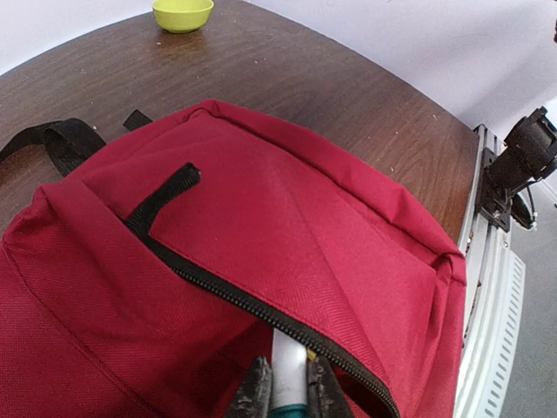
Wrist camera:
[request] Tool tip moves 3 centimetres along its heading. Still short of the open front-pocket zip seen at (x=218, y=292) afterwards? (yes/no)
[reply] no
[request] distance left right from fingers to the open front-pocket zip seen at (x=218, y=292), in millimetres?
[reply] 26 millimetres to the left
